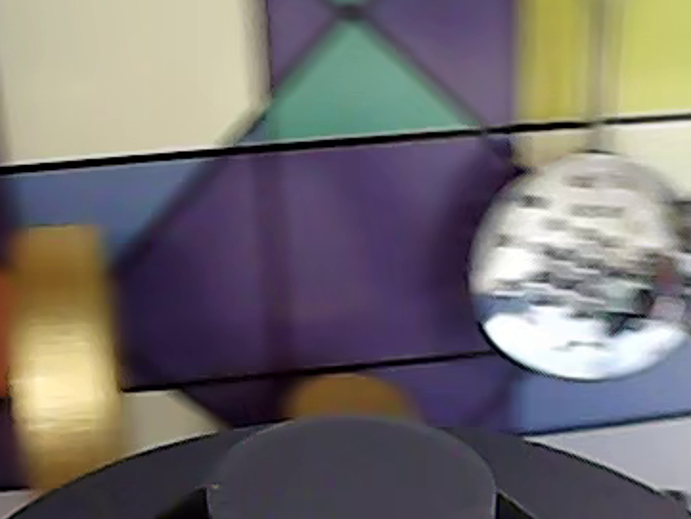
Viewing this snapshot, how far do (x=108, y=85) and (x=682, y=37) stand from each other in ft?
0.444

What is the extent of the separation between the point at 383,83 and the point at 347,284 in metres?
0.051

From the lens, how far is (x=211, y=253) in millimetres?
301

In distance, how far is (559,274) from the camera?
0.299 meters

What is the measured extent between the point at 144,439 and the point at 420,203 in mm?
93

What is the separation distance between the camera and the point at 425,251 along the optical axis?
308 millimetres

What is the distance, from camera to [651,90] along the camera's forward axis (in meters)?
0.301

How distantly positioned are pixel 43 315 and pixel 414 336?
0.118 metres

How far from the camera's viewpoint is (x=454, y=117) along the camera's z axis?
0.969 ft

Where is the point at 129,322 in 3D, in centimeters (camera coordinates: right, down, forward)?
(-5.3, 1.5, 30.6)

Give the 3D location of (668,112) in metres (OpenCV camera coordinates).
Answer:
(0.079, -0.036, 0.304)

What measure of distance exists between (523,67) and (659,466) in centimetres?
10.8

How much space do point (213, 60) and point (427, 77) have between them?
4.9 centimetres

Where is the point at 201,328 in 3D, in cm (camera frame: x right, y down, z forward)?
(-3.5, 1.7, 30.9)

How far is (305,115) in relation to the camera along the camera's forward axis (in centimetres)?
28.9

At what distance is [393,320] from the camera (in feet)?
1.034

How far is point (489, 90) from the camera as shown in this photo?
294mm

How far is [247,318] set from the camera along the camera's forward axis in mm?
310
